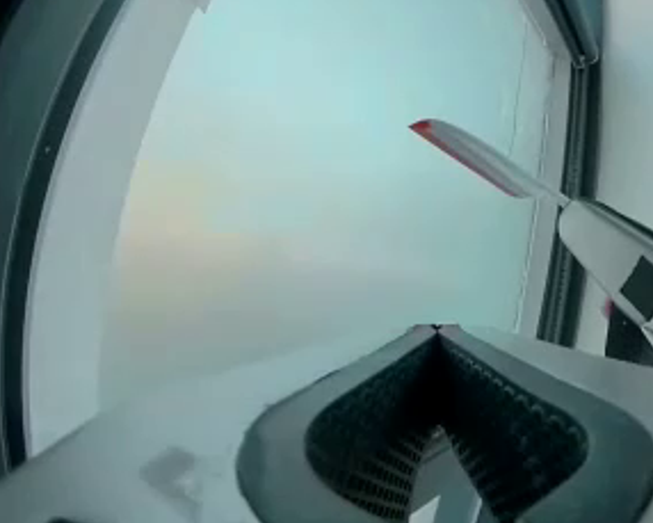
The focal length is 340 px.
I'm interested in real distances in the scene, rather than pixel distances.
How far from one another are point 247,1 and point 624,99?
849 millimetres

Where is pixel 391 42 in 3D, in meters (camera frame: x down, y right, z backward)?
(-0.236, 0.061, -0.322)

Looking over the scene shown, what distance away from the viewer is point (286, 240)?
310mm

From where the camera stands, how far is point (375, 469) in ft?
0.300

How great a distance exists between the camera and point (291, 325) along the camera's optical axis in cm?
33.2

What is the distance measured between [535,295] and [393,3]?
631mm

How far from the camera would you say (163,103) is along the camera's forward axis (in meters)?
0.221

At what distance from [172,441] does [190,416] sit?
0.026 meters

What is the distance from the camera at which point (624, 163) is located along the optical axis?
567 millimetres

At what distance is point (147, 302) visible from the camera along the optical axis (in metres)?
0.252

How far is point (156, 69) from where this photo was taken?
0.690 ft

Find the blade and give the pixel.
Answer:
(469, 161)

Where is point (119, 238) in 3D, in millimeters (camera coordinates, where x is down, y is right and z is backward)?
(-9, -137, -230)

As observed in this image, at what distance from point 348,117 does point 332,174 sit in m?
0.058

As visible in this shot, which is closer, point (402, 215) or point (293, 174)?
point (293, 174)

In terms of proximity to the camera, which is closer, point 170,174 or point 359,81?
point 170,174

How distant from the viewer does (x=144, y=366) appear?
0.260 meters

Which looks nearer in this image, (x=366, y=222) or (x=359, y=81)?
(x=359, y=81)
